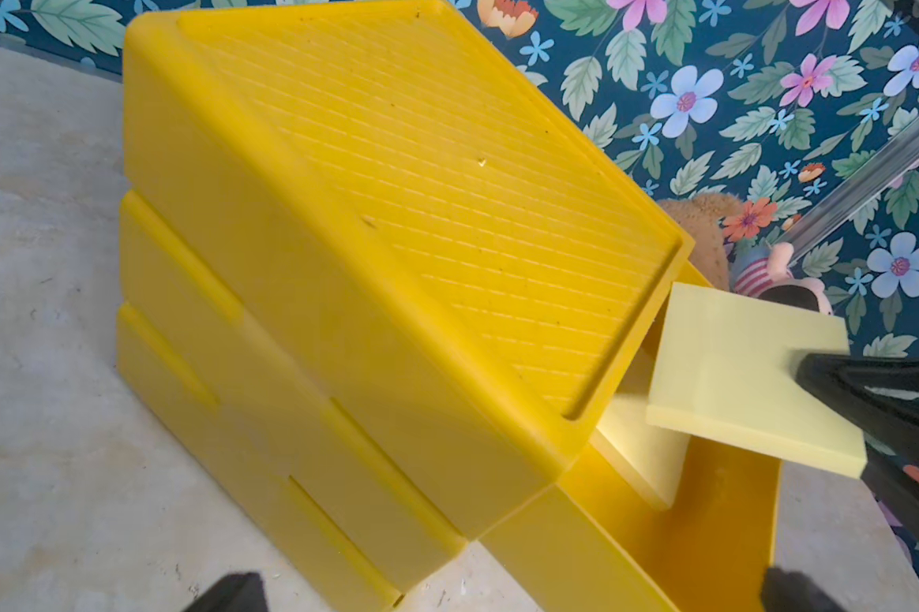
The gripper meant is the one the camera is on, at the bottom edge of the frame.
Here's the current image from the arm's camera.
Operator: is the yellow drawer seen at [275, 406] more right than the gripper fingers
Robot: No
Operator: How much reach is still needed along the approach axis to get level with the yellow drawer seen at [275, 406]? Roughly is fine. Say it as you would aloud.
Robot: One hundred twenty-two millimetres
